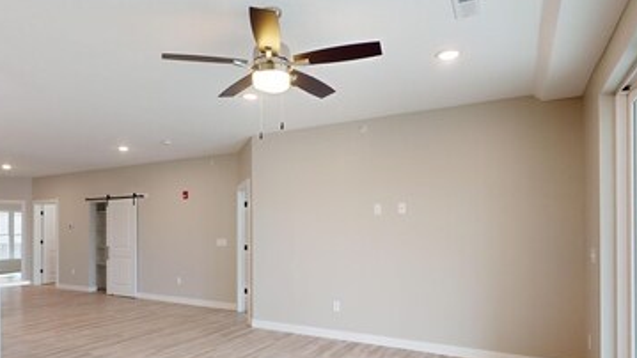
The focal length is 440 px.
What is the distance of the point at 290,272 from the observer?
5643 millimetres

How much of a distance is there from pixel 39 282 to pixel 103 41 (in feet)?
28.9

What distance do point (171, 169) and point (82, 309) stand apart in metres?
2.90

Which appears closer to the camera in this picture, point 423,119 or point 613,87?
point 613,87

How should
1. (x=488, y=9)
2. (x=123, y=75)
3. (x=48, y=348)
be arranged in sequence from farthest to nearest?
(x=48, y=348)
(x=123, y=75)
(x=488, y=9)

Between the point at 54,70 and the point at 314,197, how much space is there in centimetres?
321

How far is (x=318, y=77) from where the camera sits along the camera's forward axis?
3.87 metres

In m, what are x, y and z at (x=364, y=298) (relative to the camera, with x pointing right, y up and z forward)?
(0.51, -1.44, 5.15)

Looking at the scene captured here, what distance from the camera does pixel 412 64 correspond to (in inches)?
146

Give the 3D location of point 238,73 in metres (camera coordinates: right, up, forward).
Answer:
(-0.69, 0.86, 3.68)

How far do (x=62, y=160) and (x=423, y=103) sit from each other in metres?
6.30

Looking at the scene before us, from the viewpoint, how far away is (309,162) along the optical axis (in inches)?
223

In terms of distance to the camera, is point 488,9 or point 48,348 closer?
point 488,9

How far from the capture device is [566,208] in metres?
4.43

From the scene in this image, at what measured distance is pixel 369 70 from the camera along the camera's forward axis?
381 cm

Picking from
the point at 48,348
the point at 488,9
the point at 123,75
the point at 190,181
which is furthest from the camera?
the point at 190,181

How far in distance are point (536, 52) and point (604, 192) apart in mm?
1129

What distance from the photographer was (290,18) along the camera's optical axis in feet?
9.34

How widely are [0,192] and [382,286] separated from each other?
885cm

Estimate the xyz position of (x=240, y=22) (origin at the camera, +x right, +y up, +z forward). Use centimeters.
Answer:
(-52, 98, 285)

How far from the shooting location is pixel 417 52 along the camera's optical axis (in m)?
3.48

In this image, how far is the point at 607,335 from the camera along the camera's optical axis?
3379 millimetres

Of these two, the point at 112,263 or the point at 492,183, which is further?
the point at 112,263
